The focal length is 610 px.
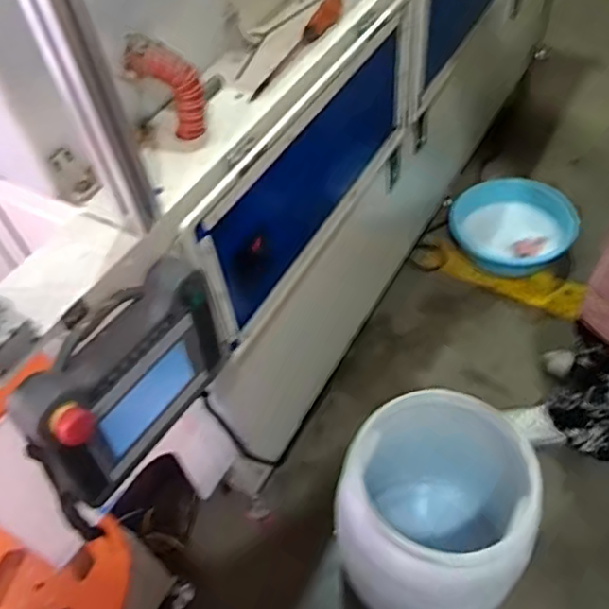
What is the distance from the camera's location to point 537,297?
1747 mm

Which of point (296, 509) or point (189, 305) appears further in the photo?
point (296, 509)

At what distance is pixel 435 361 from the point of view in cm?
161.4

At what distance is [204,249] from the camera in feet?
2.836

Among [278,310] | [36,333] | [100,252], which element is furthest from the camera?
[278,310]

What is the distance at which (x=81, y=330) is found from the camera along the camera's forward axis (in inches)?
28.00

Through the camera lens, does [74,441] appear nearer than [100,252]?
Yes

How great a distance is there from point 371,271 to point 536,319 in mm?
482

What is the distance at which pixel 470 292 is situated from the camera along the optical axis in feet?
5.882

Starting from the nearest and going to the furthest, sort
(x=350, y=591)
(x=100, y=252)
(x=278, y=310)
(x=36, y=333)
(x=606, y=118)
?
(x=36, y=333), (x=100, y=252), (x=278, y=310), (x=350, y=591), (x=606, y=118)

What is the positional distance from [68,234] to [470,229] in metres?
1.352

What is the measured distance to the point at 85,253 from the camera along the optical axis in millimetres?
751

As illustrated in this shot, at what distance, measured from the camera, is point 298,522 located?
1428mm

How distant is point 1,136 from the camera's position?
1.062m

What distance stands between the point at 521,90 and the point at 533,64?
0.095 m

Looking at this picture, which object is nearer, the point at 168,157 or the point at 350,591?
the point at 168,157

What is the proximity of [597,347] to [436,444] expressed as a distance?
0.414m

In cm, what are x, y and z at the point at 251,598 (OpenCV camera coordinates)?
(-11.9, 65.1, 135.1)

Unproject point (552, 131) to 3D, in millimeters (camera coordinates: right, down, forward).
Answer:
(907, -630, 2224)

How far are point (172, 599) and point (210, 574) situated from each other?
0.312 ft

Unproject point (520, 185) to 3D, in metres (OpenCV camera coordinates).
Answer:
(0.684, -0.376, 1.927)

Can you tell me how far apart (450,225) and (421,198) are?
0.594 ft

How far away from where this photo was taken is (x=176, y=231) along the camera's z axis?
2.618ft
